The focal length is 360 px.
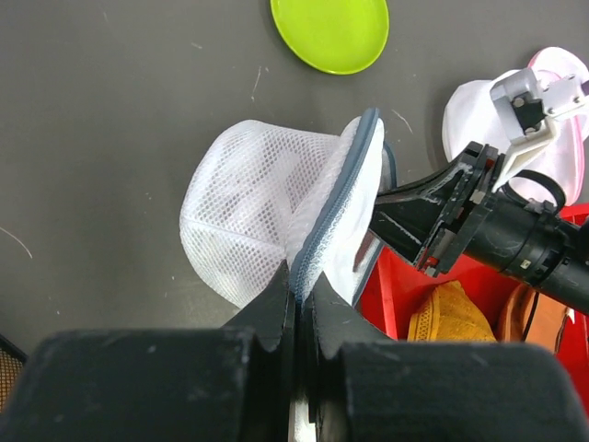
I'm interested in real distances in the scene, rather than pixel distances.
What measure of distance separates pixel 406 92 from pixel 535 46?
0.267 metres

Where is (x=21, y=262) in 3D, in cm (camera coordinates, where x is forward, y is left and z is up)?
(32.2, 25.1, -3.7)

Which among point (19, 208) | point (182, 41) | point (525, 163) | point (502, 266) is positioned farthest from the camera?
point (182, 41)

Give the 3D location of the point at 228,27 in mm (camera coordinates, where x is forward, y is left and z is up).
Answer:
(390, 77, 213)

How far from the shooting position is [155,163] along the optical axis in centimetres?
36.3

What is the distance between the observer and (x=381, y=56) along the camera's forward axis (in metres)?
0.457

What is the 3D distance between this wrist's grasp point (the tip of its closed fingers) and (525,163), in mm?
179

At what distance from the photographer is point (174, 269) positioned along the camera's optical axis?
1.207 feet

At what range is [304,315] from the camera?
0.091 meters

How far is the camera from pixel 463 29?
50.6 cm

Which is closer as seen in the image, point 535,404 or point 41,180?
point 535,404

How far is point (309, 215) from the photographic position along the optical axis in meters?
0.123

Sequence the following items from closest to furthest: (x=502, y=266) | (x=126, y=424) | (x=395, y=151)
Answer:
(x=126, y=424) → (x=502, y=266) → (x=395, y=151)

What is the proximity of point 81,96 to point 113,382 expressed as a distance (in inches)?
15.26

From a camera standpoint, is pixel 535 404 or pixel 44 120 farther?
pixel 44 120

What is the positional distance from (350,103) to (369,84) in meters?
0.039

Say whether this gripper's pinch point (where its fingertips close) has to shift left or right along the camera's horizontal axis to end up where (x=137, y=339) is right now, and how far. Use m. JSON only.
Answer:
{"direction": "left", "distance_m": 0.016}

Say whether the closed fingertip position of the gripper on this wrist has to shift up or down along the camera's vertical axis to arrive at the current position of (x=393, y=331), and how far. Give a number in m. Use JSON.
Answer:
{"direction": "down", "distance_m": 0.093}

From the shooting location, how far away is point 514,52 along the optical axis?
1.775 ft

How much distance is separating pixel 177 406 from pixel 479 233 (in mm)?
270

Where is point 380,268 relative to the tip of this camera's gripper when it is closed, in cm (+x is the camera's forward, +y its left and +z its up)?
(21.3, -8.1, -2.8)

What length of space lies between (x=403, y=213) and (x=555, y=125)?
11.9 cm

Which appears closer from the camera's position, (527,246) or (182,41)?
(527,246)

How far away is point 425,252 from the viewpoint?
0.286 metres

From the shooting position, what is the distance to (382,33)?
0.441 metres

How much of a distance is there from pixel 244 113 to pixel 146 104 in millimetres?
100

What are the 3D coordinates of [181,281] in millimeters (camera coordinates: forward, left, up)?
(370, 121, -61)
